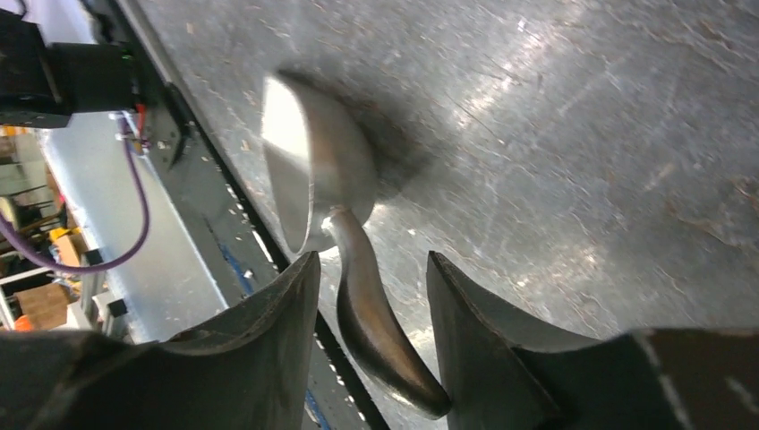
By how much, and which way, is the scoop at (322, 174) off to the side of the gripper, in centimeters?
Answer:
Close to 2.4 cm to the left.
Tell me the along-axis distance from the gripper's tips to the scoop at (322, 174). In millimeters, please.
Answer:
53 mm or so.
